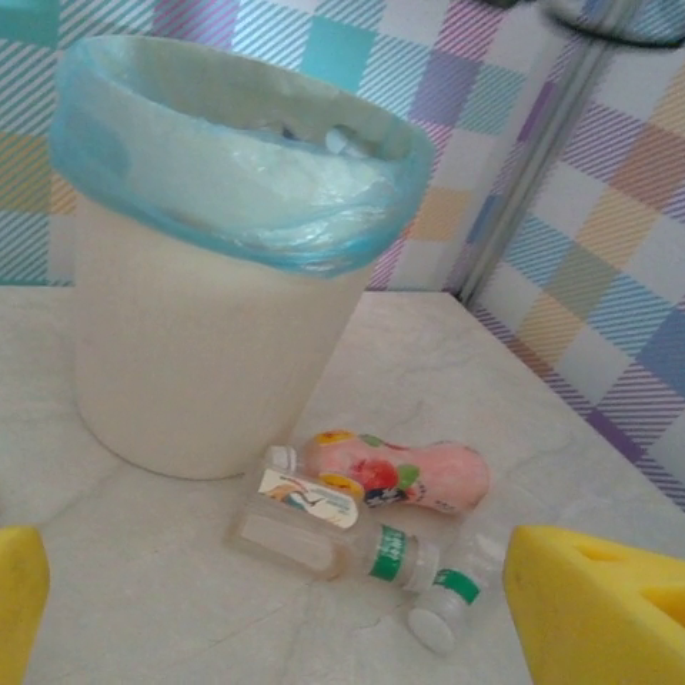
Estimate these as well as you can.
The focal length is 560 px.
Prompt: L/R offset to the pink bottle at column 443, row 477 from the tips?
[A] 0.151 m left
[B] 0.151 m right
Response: [B]

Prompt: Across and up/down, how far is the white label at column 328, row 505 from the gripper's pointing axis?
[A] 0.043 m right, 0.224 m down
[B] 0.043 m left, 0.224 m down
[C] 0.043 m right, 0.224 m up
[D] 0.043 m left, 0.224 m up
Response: [A]

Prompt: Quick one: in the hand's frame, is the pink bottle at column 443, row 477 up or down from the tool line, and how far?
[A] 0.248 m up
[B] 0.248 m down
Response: [B]

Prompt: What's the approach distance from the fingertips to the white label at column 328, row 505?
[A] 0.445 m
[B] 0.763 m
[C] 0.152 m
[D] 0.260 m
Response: [D]

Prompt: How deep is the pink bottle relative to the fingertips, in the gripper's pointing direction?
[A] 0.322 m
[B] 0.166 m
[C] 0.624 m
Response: [A]

